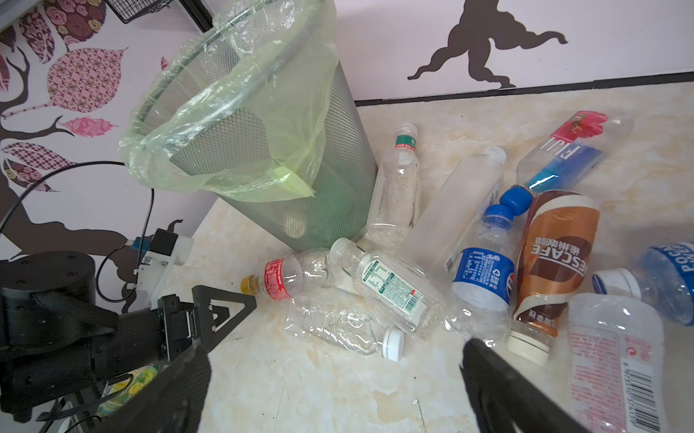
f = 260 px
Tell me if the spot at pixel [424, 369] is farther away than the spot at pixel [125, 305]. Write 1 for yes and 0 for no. 0
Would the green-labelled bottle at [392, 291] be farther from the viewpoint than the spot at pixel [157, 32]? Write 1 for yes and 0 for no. 0
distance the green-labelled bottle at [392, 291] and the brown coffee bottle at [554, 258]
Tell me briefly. Straight line: 16.1 cm.
